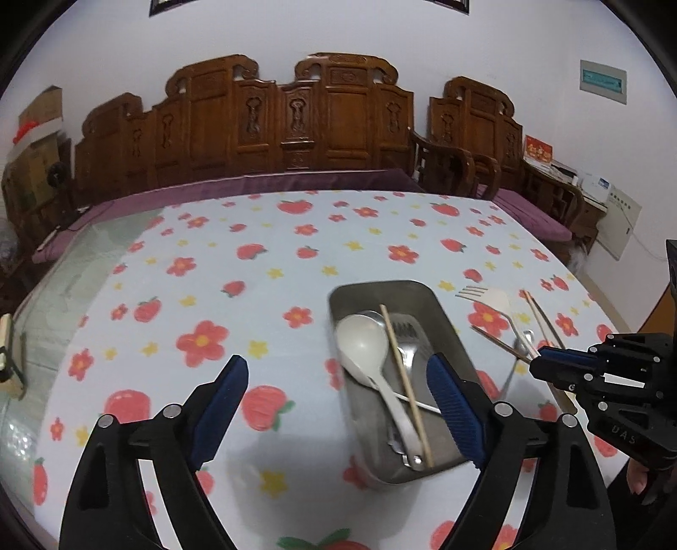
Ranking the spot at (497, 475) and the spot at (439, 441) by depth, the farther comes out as the spot at (439, 441).
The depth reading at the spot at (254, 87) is 37.4 inches.
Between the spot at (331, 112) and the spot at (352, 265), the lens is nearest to the spot at (352, 265).
